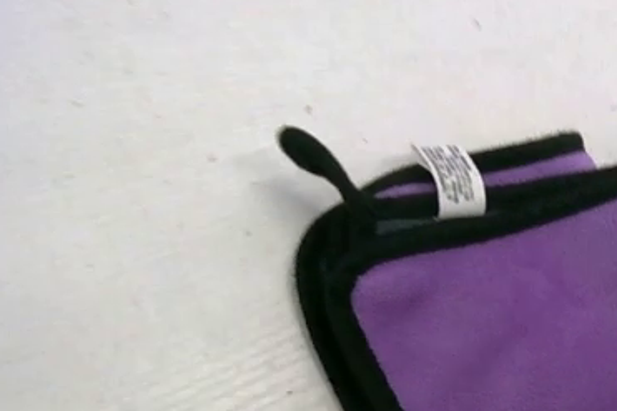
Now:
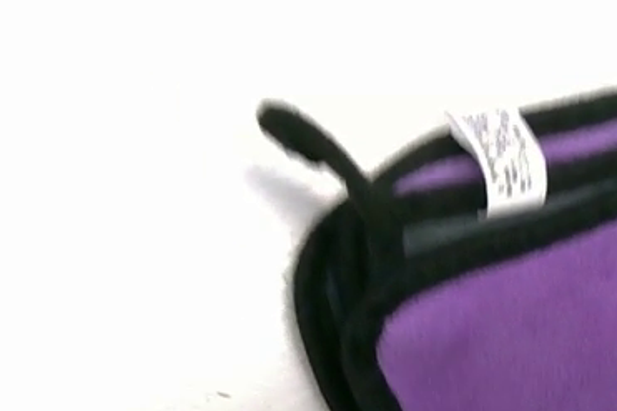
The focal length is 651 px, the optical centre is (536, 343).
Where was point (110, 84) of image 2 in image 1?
[159, 218]
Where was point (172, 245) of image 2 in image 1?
[186, 333]
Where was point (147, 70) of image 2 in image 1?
[187, 210]
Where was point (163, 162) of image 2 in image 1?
[189, 273]
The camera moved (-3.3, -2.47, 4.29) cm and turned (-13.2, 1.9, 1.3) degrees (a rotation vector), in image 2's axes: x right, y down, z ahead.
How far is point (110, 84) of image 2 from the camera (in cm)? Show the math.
In image 1: (159, 218)
Lens distortion: too large to triangulate
Depth ≈ 15.9 cm
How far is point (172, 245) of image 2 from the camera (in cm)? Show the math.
In image 1: (186, 333)
Lens distortion: small
With the camera's turn undone = (186, 333) rotated by (13.2, -1.9, -1.3) degrees = (145, 187)
Shift in y = 187 - 245 = -58 px
Pixels from centre = 187 - 343 = -156 px
Depth = (focal length · move down - pixels from centre · move ahead) / shift = (651 · (-2.47) - (-156) · 4.29) / (-58) = (-1607.97 - (-669.24)) / (-58) = -938.73 / (-58) = 16.2 cm
